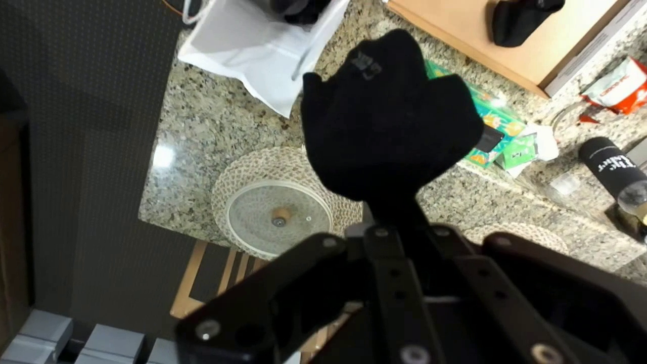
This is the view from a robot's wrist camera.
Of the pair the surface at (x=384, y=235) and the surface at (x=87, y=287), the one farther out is the surface at (x=87, y=287).
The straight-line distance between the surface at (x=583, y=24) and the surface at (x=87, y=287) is 316.0 cm.
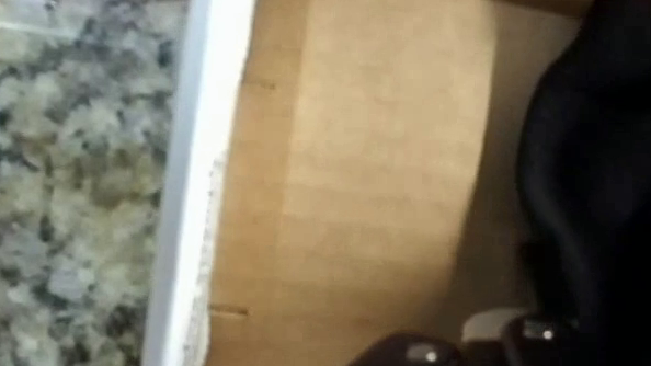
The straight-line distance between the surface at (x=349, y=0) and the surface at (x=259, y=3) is 1.8 cm.
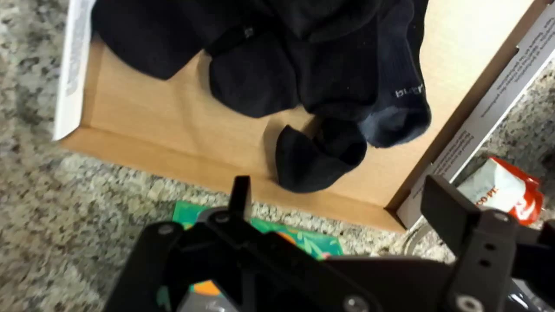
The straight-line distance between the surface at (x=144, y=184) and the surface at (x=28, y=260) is 17.3 cm.
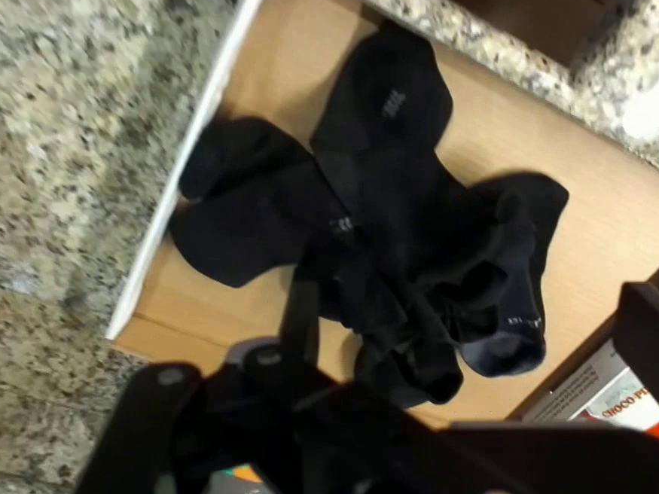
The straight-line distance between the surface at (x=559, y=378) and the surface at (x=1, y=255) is 49.2 cm.
